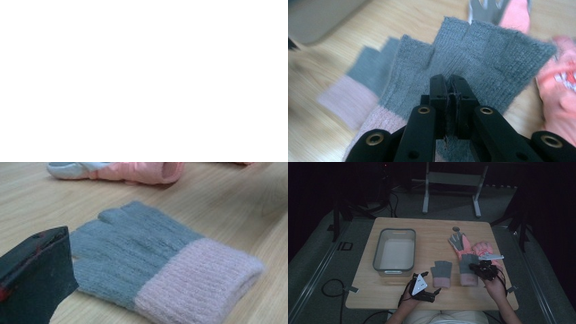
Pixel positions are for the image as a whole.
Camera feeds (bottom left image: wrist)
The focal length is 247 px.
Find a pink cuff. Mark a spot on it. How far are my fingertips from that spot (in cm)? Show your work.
Where the fingertips would meet: pixel (188, 245), depth ≈ 11.4 cm
Pink cuff: pixel (200, 287), depth ≈ 15.1 cm
Forward = object depth - fingertip depth = 15.1 - 11.4 = 3.7 cm
Right of the fingertips ≈ 1.0 cm
Down from the fingertips ≈ 2.8 cm
Straight-line distance = sqrt(forward^2 + right^2 + down^2) = sqrt(3.7^2 + 1.0^2 + 2.8^2) = 4.7 cm
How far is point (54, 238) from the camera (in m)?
0.083
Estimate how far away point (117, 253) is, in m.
0.194
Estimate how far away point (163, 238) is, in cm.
20.4
